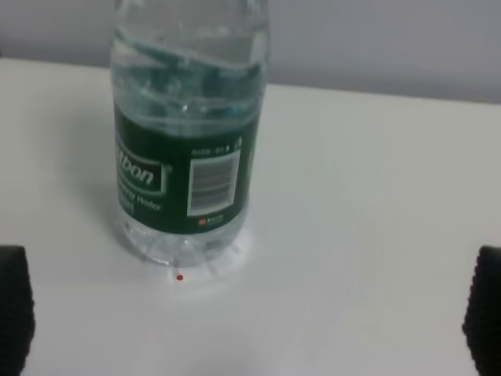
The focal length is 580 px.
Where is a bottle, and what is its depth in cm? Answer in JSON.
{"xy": [191, 49], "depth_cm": 19.3}
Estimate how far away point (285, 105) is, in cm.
37.7
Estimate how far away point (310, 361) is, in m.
0.239
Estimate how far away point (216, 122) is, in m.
0.207
